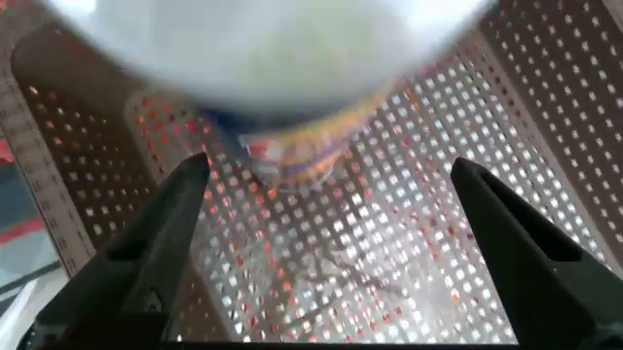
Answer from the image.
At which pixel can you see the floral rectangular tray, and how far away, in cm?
not visible
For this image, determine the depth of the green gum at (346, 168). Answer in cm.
not visible
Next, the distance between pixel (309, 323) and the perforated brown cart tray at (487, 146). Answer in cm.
20.5
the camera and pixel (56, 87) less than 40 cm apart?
yes
